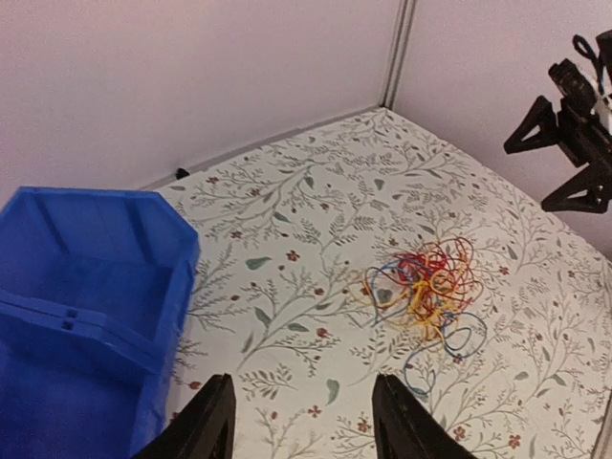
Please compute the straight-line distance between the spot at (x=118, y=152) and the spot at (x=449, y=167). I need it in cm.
Roughly 59.7 cm.

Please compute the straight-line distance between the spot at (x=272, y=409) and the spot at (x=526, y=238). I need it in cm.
Roughly 48.9 cm.

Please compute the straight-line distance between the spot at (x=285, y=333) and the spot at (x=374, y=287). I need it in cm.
Roughly 12.4 cm.

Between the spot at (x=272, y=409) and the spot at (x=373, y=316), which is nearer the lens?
The spot at (x=272, y=409).

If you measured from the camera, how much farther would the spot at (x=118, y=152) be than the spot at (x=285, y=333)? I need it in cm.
Roughly 9.6 cm.

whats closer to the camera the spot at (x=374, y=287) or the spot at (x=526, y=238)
The spot at (x=374, y=287).

